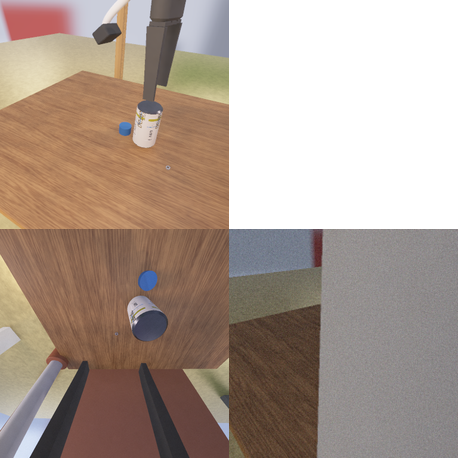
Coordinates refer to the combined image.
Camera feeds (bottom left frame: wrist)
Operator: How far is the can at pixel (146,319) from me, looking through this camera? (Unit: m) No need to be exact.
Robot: 0.16 m
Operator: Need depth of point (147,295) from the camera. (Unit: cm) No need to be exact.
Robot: 25 cm
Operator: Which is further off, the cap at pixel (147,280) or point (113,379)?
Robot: Point (113,379)
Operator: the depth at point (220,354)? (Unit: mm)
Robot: 373 mm
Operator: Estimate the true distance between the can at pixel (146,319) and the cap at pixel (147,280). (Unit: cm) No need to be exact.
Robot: 11 cm
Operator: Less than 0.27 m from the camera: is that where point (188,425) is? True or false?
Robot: False
